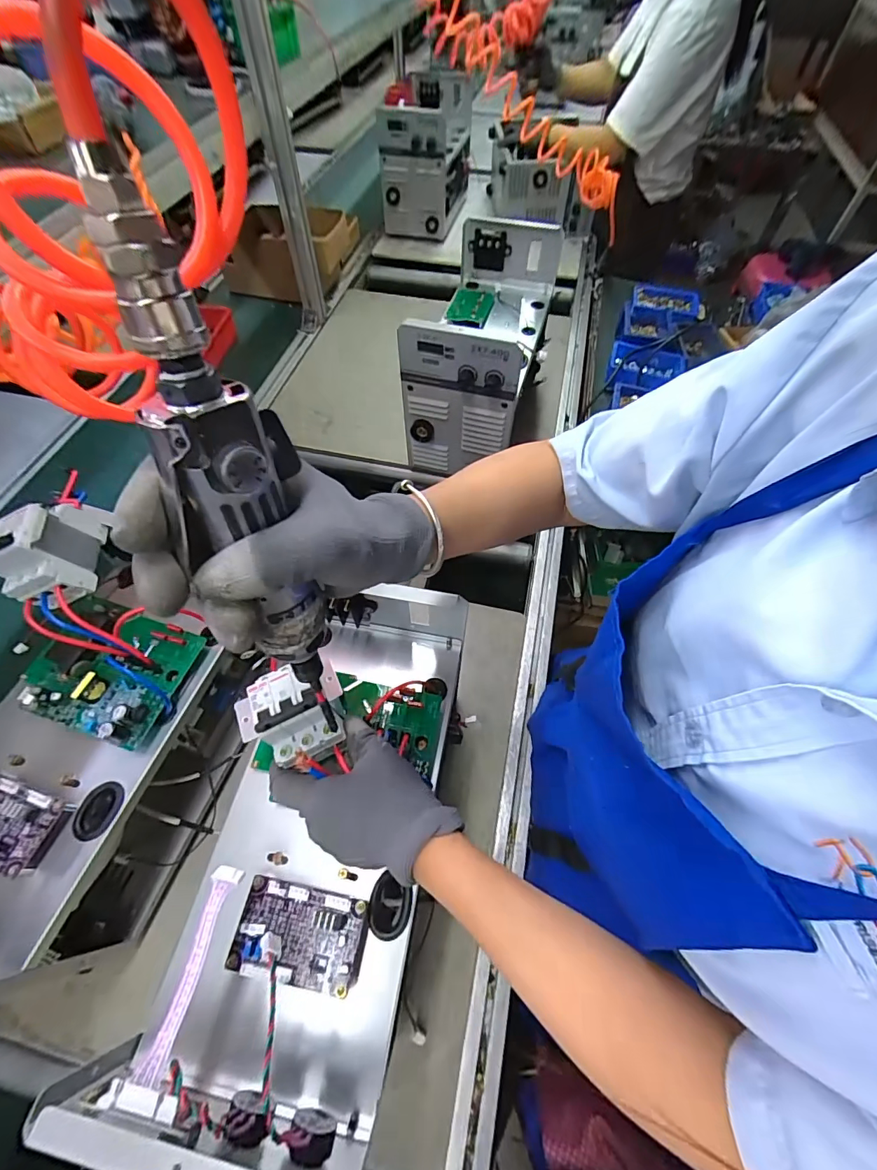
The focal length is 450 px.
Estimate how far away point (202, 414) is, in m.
0.18
